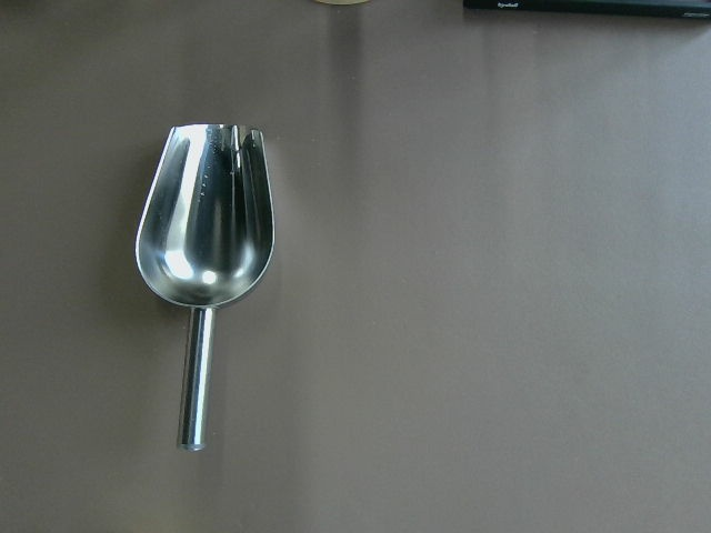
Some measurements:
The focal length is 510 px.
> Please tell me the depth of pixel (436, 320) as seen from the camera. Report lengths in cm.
39.2 cm
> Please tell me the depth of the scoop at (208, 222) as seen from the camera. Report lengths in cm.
38.0 cm
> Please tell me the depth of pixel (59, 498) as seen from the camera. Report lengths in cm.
38.9 cm
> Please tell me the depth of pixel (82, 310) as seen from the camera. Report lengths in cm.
39.7 cm
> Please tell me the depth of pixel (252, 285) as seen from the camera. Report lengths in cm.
36.5 cm
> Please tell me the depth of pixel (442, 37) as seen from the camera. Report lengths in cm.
40.3 cm
